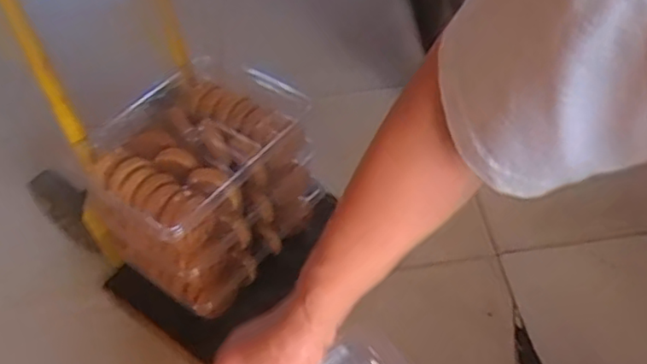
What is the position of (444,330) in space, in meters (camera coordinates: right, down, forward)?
(0.246, 0.302, 1.288)

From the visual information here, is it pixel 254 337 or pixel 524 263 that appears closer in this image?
pixel 254 337

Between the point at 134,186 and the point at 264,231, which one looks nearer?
the point at 134,186

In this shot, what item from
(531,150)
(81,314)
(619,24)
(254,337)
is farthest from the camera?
(81,314)

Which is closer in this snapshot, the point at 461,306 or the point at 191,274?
the point at 191,274

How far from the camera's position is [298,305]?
467mm

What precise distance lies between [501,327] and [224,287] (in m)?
0.575

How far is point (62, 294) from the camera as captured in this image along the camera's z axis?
1413 mm

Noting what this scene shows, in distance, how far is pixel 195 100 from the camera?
1.265 meters

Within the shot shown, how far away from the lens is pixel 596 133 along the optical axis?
30.5cm

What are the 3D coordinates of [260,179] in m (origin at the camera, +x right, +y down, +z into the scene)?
(-0.121, -0.006, 1.213)

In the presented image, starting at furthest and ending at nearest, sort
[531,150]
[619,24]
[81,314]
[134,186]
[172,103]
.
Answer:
[81,314]
[172,103]
[134,186]
[531,150]
[619,24]

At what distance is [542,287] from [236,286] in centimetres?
64.9

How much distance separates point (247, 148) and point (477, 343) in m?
0.615

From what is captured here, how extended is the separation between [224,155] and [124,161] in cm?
18.4

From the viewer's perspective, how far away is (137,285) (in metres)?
1.385

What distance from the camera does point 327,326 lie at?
0.469 metres

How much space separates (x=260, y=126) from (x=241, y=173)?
158 mm

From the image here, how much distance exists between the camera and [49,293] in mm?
1399

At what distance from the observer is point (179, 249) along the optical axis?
1.122 meters

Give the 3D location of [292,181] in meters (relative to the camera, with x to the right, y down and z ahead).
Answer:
(-0.064, -0.001, 1.295)

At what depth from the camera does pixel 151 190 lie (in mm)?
1127

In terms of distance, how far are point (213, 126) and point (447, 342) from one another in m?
0.638
